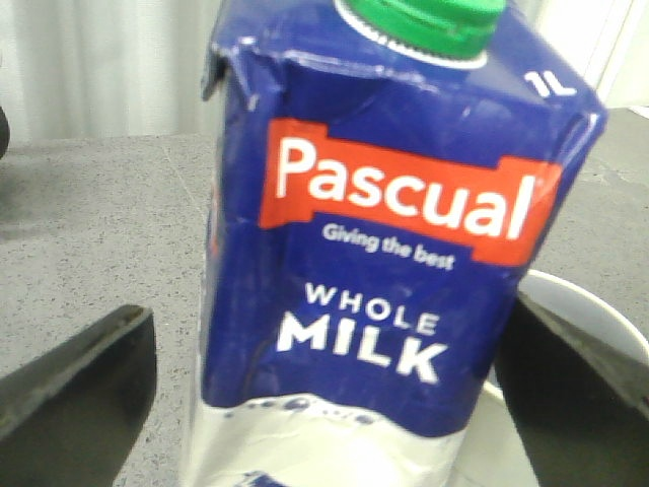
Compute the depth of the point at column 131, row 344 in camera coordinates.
3.4 in
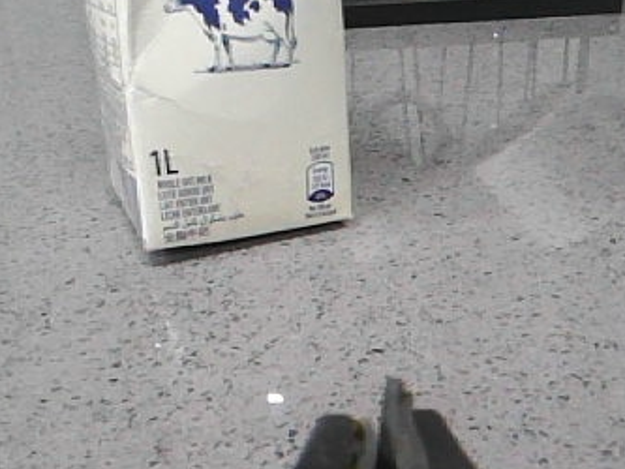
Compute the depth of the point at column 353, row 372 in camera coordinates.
9.9 in
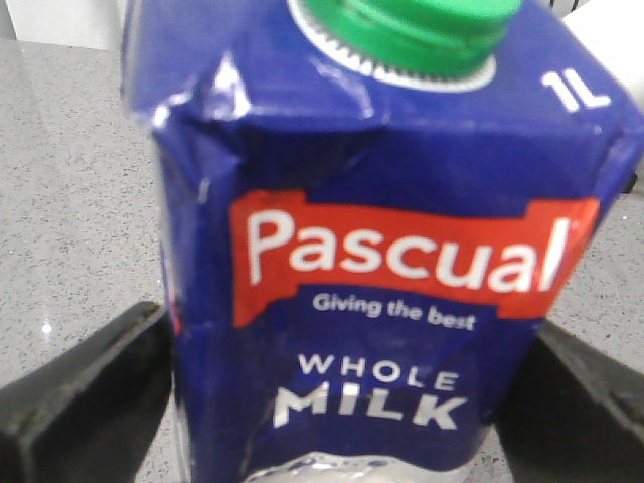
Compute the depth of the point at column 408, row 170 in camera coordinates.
2.5 in
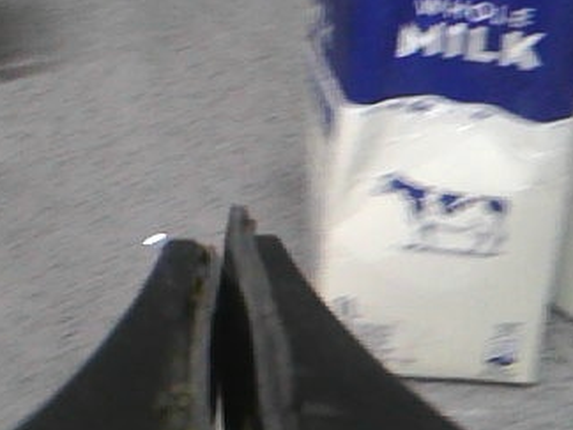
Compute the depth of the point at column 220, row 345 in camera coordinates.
4.6 in
